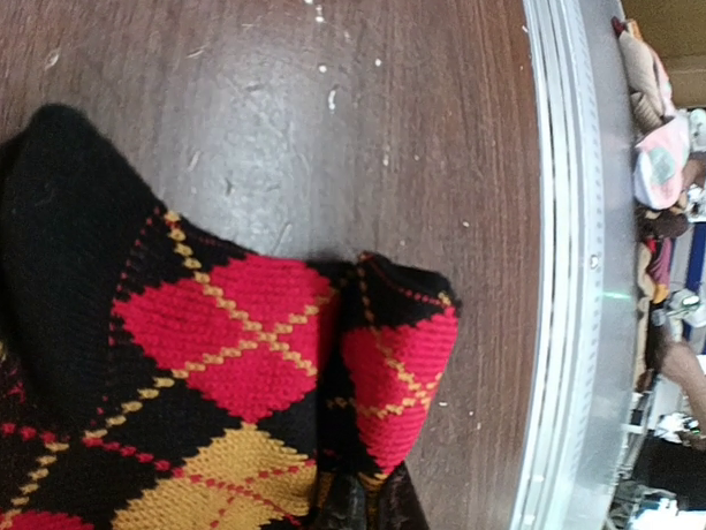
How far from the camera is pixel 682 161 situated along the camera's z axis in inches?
15.29

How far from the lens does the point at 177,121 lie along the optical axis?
69mm

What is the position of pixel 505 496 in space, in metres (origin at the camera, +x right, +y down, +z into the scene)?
(0.084, 0.128, 0.177)

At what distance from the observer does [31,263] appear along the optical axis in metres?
0.05

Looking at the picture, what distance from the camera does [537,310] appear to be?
18.2cm

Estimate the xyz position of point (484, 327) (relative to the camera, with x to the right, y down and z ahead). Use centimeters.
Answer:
(5.2, 2.5, 14.6)

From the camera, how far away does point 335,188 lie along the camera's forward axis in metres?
0.10

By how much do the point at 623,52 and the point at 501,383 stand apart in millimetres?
530

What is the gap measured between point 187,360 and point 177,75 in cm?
5.6

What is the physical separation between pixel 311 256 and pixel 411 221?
37mm

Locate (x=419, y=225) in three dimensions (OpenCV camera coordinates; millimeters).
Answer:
(20, -12, 117)

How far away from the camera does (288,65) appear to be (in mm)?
84

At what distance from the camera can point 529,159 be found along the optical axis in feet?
0.56

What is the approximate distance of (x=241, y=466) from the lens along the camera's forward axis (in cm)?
7.1

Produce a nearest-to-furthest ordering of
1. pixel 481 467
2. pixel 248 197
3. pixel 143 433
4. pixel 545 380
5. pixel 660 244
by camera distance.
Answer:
pixel 143 433 < pixel 248 197 < pixel 481 467 < pixel 545 380 < pixel 660 244

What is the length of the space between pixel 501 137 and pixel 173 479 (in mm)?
165

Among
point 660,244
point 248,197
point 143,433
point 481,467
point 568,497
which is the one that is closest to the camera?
point 143,433

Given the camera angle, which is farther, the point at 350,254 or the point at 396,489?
the point at 350,254

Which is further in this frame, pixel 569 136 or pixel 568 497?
pixel 568 497

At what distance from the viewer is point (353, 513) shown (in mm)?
67

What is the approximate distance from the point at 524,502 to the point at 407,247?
0.20 meters

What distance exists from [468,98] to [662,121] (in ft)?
1.59
